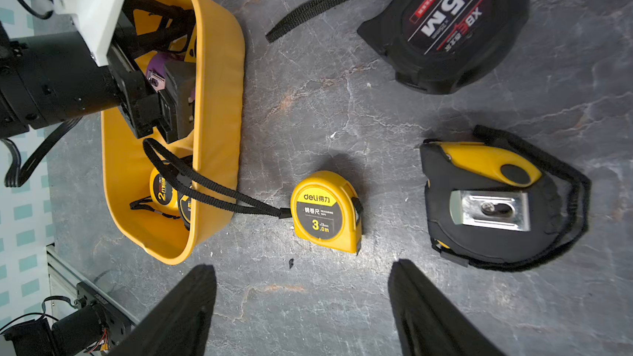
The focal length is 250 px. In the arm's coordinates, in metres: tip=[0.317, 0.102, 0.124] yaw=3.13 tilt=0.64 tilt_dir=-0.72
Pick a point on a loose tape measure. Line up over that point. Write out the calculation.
Loose tape measure: pixel (327, 213)
Where the gripper would land: (376, 203)
Offset right in the image ≈ -0.031 m
Offset up in the image ≈ -0.004 m
Image right, in the arm's axes = (cos(yaw), sin(yaw)) = (cos(3.13), sin(3.13)) = (-1.000, 0.012)
Image up, in the arm's axes = (-sin(yaw), cos(yaw)) = (-0.012, -1.000)
Move = offset right · image right + offset up · image up = -0.031 · (-1.000, 0.012) + (-0.004) · (-0.012, -1.000) = (0.031, 0.004) m
New position = tip + move = (0.317, 0.102) + (0.031, 0.004) = (0.348, 0.106) m
Length of the move = √(0.031² + 0.004²) = 0.031 m
Lined up before the move (within 0.02 m)? 0.031 ≥ 0.02, so no
